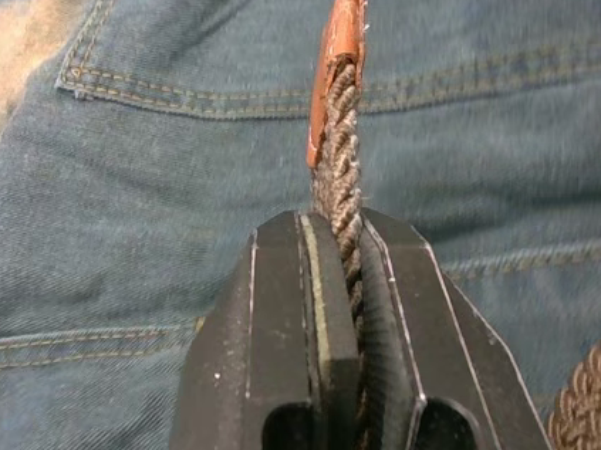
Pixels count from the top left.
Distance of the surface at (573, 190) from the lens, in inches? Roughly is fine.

About 5 inches.

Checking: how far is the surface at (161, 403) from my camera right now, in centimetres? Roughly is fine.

About 16 centimetres.

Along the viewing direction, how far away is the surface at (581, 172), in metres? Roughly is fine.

About 0.14 metres.

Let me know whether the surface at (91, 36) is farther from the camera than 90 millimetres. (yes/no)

Yes.

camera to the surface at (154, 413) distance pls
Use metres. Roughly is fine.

About 0.16 metres.

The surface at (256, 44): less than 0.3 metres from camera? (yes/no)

Yes.

